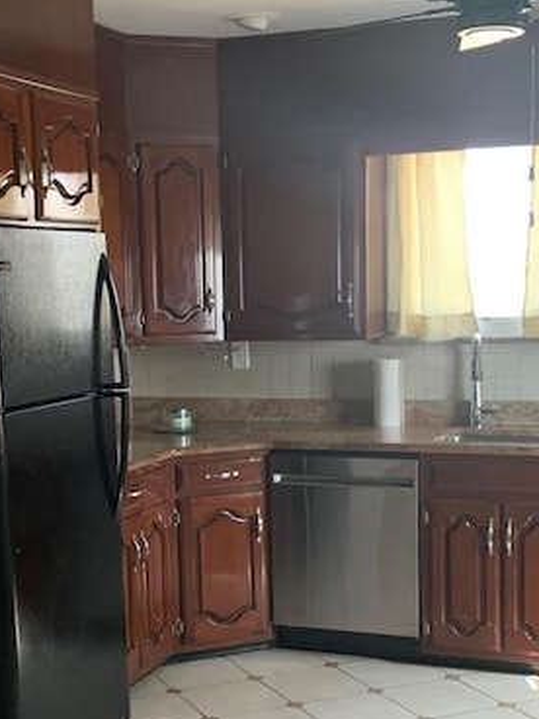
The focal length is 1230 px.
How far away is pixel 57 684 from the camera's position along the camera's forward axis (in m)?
3.53

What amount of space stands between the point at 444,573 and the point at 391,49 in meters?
2.04

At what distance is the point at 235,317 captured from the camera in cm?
520

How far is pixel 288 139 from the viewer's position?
16.6ft

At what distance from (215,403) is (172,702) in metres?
1.55

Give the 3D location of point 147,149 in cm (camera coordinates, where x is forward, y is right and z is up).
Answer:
(499, -49, 83)

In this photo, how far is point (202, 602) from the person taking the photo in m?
4.81

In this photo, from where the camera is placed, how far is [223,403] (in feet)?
18.1

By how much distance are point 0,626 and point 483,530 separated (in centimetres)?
202

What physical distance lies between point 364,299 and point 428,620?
131 cm

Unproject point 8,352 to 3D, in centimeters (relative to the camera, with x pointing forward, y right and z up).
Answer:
(331, -70, 2)

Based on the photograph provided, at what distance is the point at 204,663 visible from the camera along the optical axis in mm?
4838

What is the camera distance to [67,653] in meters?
3.57

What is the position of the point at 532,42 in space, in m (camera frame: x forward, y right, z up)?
(4.79, 0.98, 1.18)

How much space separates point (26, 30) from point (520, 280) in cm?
234

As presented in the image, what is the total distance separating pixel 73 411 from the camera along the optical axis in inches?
143

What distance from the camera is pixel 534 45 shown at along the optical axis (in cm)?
479

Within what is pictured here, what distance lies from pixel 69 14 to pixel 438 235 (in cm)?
191
